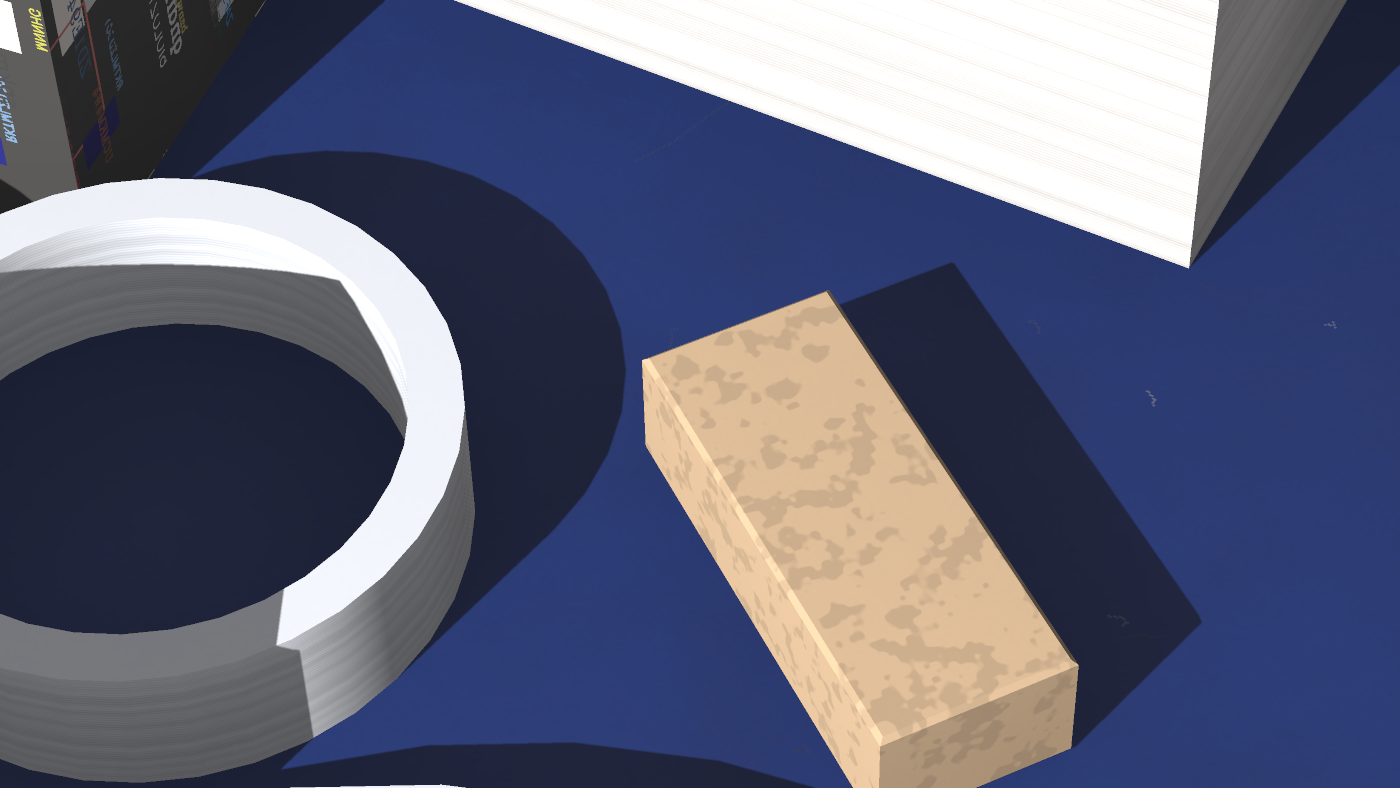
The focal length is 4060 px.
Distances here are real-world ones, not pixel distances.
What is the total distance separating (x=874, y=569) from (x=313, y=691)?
0.079 meters

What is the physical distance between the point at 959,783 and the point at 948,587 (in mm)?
27

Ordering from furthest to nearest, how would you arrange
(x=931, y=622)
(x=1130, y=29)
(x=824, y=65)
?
(x=824, y=65) > (x=1130, y=29) > (x=931, y=622)

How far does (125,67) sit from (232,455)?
0.206ft

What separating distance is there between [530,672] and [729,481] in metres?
0.039

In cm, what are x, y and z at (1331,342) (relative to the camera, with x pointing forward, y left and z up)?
(61.0, -9.5, 0.8)

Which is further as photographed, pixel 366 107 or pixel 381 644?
pixel 366 107

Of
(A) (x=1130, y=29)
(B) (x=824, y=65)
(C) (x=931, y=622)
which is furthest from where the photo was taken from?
(B) (x=824, y=65)

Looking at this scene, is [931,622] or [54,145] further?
[54,145]

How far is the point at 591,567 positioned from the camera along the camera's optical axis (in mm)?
586

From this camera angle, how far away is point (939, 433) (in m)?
0.600

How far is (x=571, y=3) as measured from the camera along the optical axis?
0.646m

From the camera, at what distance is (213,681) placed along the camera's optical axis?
1.799 feet

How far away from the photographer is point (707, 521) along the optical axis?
58.1cm

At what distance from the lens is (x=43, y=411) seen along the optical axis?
606mm

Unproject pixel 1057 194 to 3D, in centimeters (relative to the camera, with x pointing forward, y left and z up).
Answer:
(62.2, -5.5, 3.1)

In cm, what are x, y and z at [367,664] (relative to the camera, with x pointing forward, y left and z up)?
(56.5, 4.6, -3.8)

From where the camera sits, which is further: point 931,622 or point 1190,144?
point 1190,144

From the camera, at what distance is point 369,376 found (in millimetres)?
604

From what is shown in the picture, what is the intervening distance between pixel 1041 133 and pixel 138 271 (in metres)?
0.137

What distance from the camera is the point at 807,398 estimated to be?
1.894 feet

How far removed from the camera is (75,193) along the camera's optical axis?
601mm

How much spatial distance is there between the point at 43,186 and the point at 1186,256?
0.174 metres
